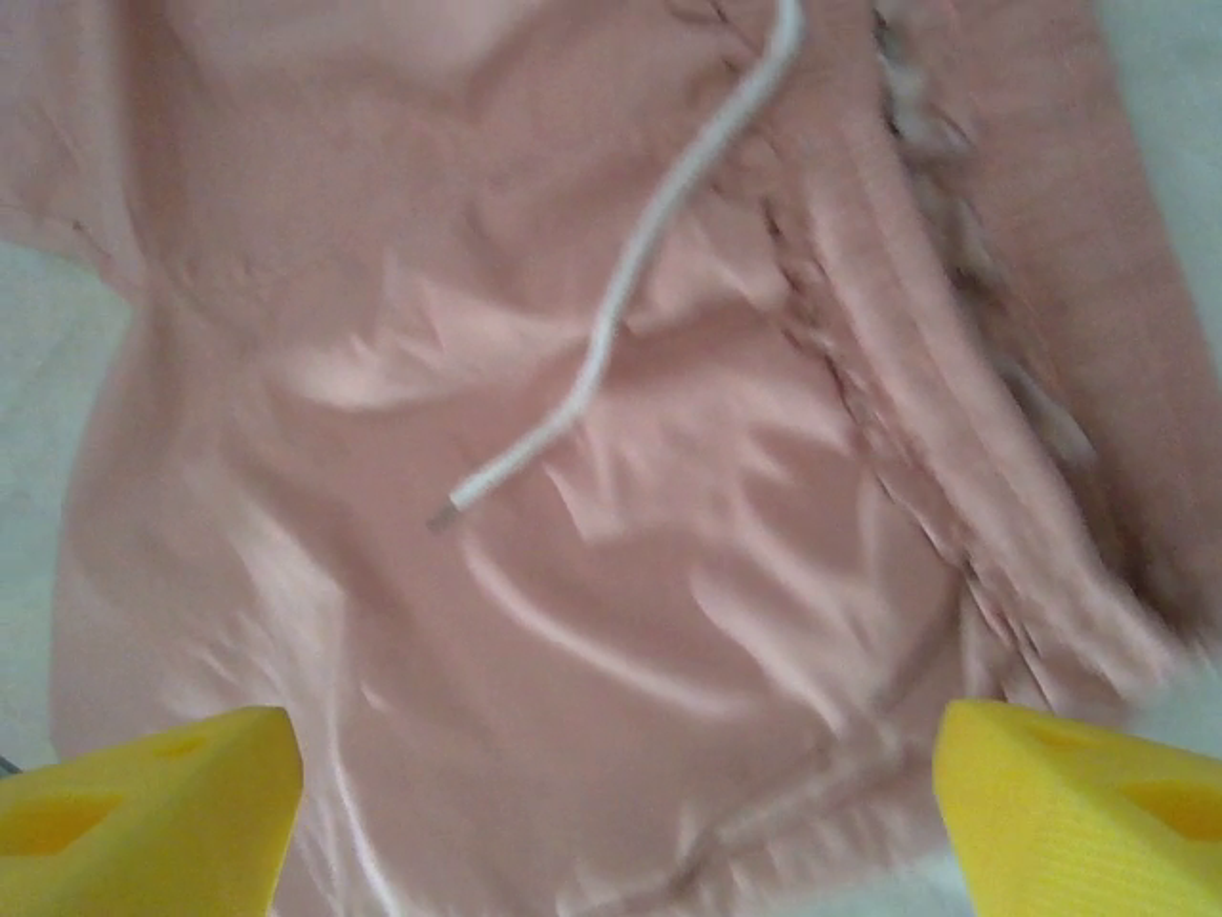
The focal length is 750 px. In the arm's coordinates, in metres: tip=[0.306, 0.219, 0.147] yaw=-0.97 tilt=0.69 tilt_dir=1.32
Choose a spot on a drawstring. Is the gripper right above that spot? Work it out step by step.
Drawstring: pixel (613, 304)
Where the gripper would land: (840, 600)
Offset right in the image ≈ -0.069 m
Offset up in the image ≈ 0.092 m
Image right, in the arm's axes = (cos(yaw), sin(yaw)) = (cos(-0.97), sin(-0.97)) = (0.565, -0.825)
Image up, in the arm's axes = (-sin(yaw), cos(yaw)) = (0.825, 0.565)
Move = offset right × image right + offset up × image up = -0.069 × (0.565, -0.825) + 0.092 × (0.825, 0.565) = (0.037, 0.109) m
Target = tip + move = (0.306, 0.219) + (0.037, 0.109) = (0.343, 0.328) m
Distance to move = √(0.037² + 0.109²) = 0.115 m
Lined up (within 0.02 m)? 0.115 ≥ 0.02, so no
